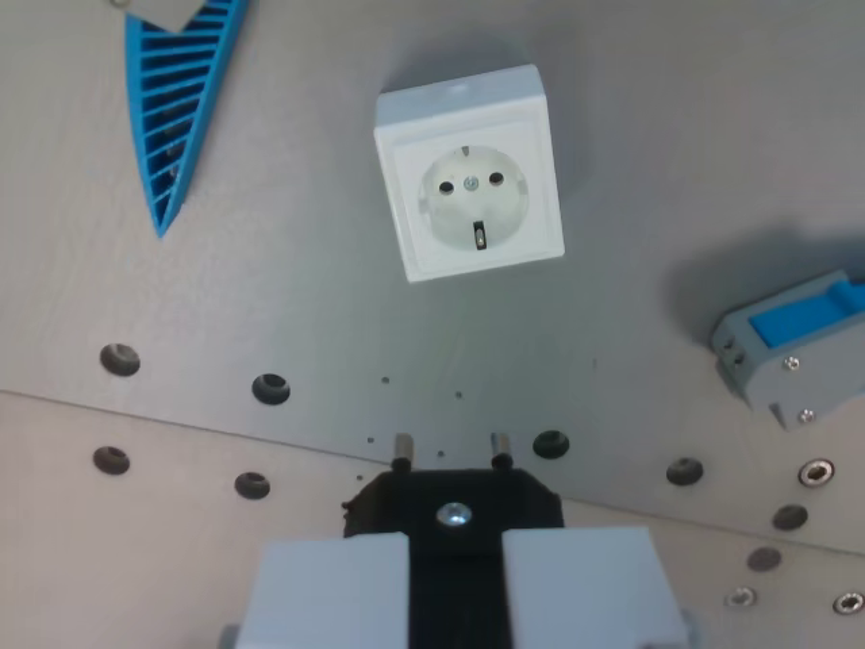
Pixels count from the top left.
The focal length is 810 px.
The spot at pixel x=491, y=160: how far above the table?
roughly 34 mm

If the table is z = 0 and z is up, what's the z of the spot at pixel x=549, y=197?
roughly 48 mm

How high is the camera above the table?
roughly 330 mm

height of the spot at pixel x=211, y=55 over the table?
roughly 23 mm

